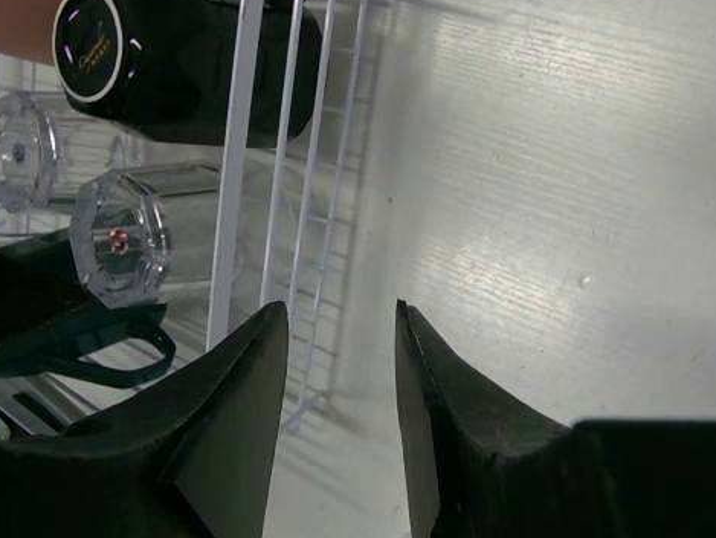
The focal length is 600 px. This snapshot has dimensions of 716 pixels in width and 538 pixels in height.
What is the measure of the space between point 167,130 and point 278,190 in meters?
0.056

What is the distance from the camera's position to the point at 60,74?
25.1cm

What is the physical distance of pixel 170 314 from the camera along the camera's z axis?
44.4cm

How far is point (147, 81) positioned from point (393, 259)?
15.6 cm

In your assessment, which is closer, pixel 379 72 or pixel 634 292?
pixel 634 292

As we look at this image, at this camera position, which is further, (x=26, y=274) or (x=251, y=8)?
(x=26, y=274)

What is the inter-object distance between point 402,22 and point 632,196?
14.4 centimetres

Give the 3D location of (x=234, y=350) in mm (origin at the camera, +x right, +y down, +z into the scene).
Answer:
(-22, 15, 110)

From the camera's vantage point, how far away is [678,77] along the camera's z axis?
0.787 feet

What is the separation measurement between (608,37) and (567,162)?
0.056m

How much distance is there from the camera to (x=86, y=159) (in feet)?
1.068

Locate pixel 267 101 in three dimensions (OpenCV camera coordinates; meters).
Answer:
(-0.044, -0.081, 0.288)

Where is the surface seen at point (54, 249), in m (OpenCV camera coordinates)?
(-0.173, -0.011, 0.340)

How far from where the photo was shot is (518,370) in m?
0.300

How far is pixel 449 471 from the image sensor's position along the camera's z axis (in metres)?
0.063

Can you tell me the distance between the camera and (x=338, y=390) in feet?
1.207

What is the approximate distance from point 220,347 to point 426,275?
21.9 centimetres

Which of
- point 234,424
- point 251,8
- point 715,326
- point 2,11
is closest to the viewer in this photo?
point 234,424

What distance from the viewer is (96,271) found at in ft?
0.961

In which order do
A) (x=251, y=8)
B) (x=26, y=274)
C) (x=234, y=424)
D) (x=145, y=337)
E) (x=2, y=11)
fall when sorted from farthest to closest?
1. (x=145, y=337)
2. (x=26, y=274)
3. (x=2, y=11)
4. (x=251, y=8)
5. (x=234, y=424)

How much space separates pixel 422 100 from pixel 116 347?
33.3 centimetres

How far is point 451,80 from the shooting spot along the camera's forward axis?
0.968ft

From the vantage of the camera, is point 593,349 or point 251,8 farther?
point 593,349
